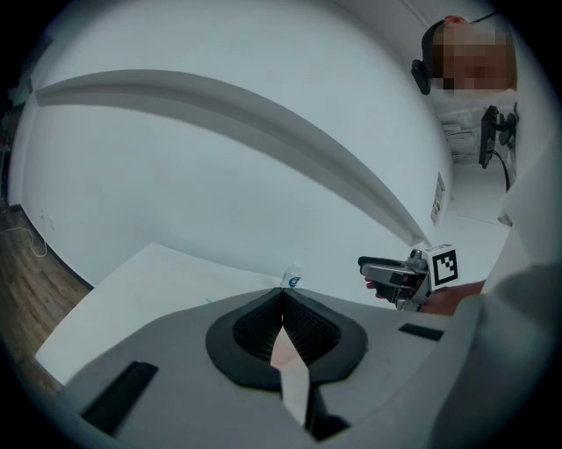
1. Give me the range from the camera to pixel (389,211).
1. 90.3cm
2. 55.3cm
1. 90.3cm
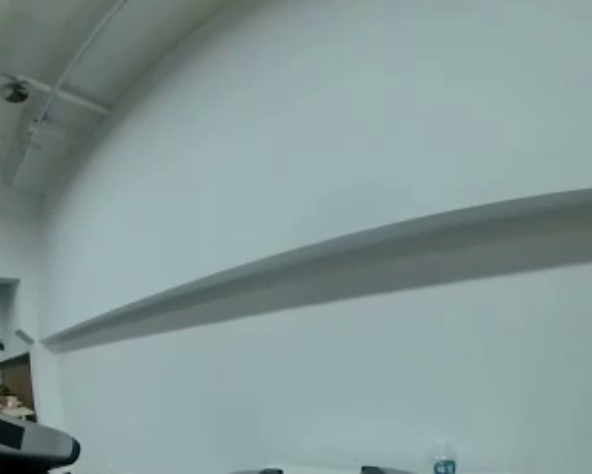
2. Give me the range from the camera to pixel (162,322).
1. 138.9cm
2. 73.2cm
1. 138.9cm
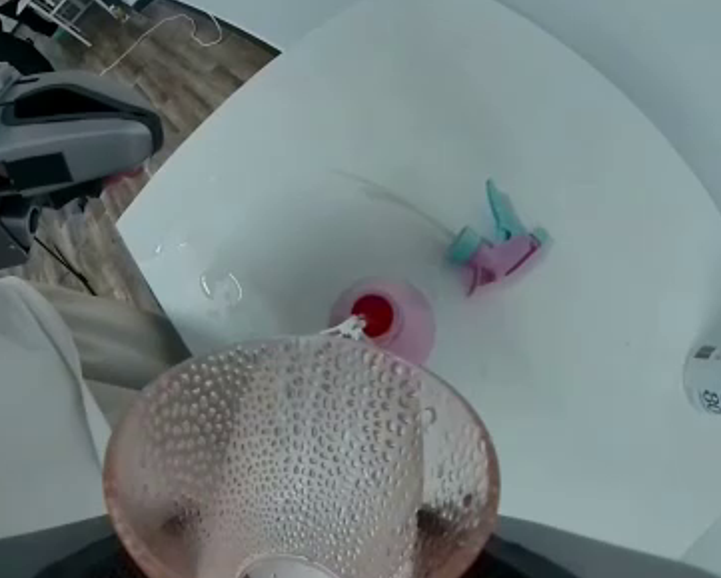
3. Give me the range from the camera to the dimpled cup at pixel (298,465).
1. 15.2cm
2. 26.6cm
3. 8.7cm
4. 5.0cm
3. 8.7cm
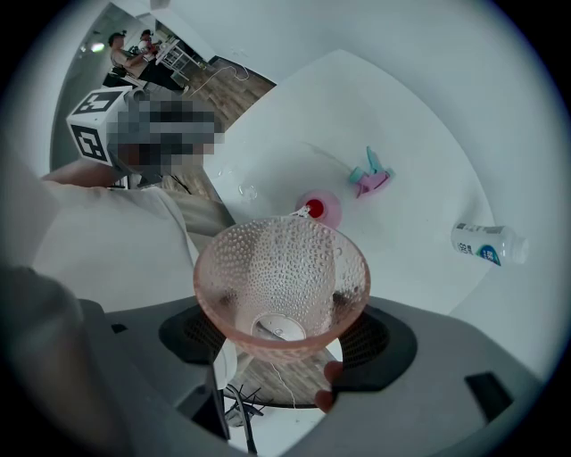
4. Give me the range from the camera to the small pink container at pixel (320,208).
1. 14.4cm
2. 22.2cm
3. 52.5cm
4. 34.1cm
1. 14.4cm
